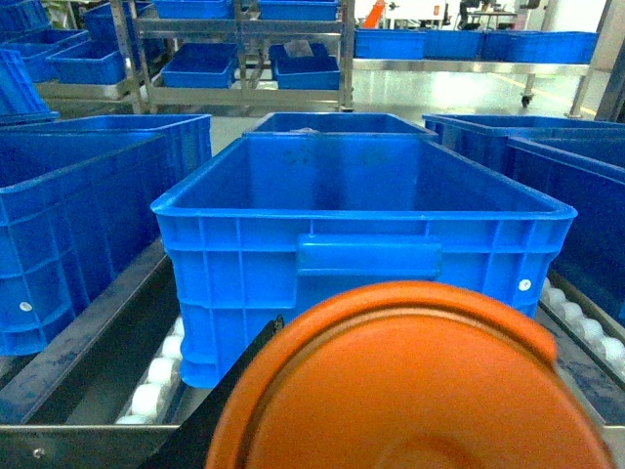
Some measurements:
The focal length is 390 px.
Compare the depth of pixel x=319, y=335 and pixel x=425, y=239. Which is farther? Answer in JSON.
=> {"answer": "pixel x=425, y=239"}
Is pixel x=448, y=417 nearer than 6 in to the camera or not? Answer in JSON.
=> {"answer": true}
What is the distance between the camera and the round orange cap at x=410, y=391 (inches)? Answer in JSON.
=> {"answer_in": 3.4}
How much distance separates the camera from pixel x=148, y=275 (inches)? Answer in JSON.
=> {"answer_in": 19.4}
